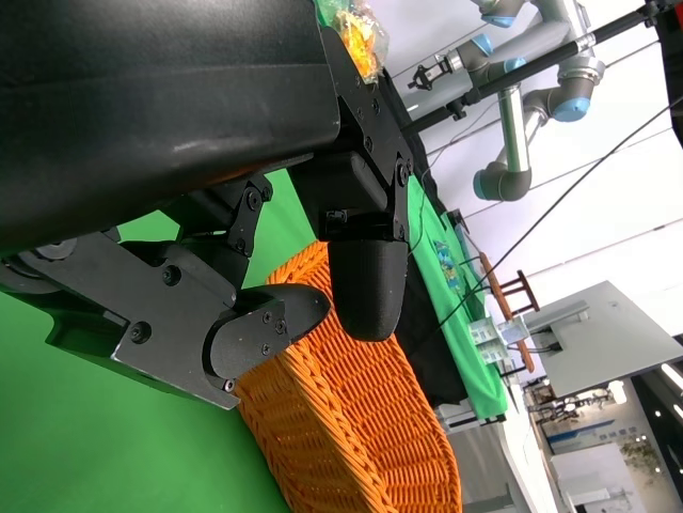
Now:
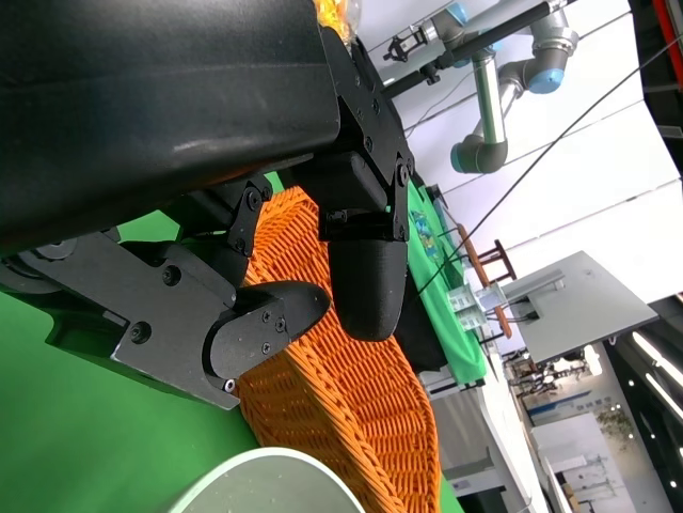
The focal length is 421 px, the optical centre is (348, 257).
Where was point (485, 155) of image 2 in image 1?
[508, 183]
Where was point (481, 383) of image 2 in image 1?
[502, 418]
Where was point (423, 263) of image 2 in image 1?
[444, 294]
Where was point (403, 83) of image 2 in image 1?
[430, 118]
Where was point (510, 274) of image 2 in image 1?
[533, 305]
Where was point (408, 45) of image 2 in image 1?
[433, 74]
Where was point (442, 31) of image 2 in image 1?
[467, 60]
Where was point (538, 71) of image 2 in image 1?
[563, 99]
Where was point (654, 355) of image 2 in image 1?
[681, 385]
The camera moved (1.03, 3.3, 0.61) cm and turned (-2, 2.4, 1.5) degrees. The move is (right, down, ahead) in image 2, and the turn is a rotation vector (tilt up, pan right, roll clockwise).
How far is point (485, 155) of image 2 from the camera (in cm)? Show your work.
In image 1: (508, 183)
Lens distortion: small
Without the rotation = (508, 183) rotated by (2, -2.4, -1.5) degrees = (487, 165)
Disparity in y = 165 − 155 = 10 px
Pixels from centre = 165 − 257 = -92 px
Depth = (focal length × move down − pixels from centre × move ahead) / disparity = (421 × 3.3 − (-92) × 0.61) / 10 = (1389.3 − (-56.12)) / 10 = 1445.42 / 10 = 144.5 cm
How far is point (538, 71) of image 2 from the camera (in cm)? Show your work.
In image 1: (563, 99)
Lens distortion: small
Without the rotation = (563, 99) rotated by (2, -2.4, -1.5) degrees = (540, 80)
Disparity in y = 80 − 71 = 9 px, too small to triangulate
Depth ≈ 148.3 cm
